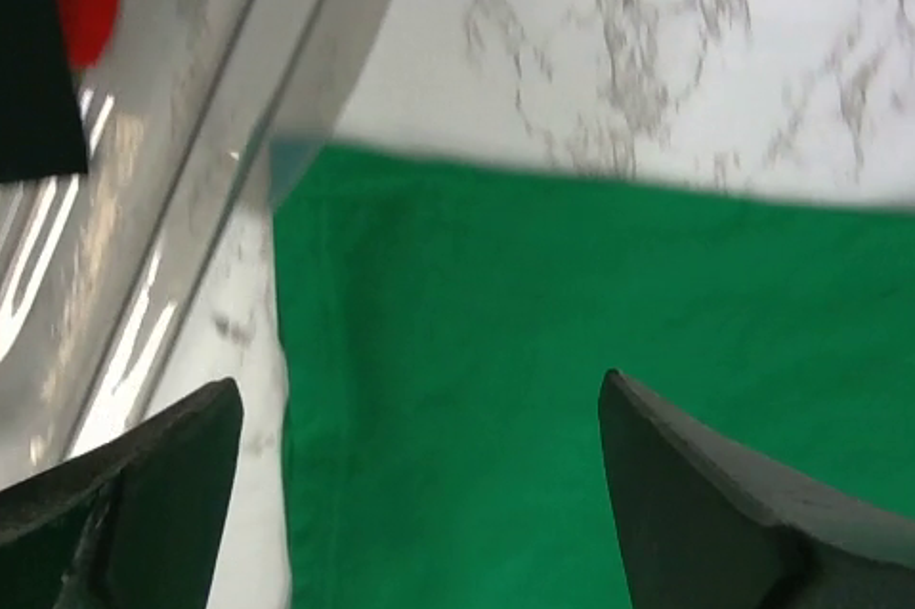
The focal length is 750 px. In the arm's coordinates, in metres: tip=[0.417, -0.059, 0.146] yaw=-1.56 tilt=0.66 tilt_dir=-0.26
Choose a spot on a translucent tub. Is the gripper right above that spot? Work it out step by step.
Translucent tub: at (186, 201)
Going straight down, the gripper lands at: (347, 265)
Offset right in the picture ~ -0.057 m
Offset up in the picture ~ 0.026 m
Picture right, in the arm's axes = (cos(yaw), sin(yaw)) = (cos(-1.56), sin(-1.56)) = (0.011, -1.000)
Picture up, in the arm's axes = (-sin(yaw), cos(yaw)) = (1.000, 0.011)
Move = offset right * picture right + offset up * picture up = -0.057 * (0.011, -1.000) + 0.026 * (1.000, 0.011) = (0.025, 0.057) m
Target = tip + move = (0.417, -0.059) + (0.025, 0.057) = (0.442, -0.002) m
Distance to move = sqrt(0.025**2 + 0.057**2) = 0.062 m
Lined up (within 0.02 m)? 0.062 >= 0.02, so no
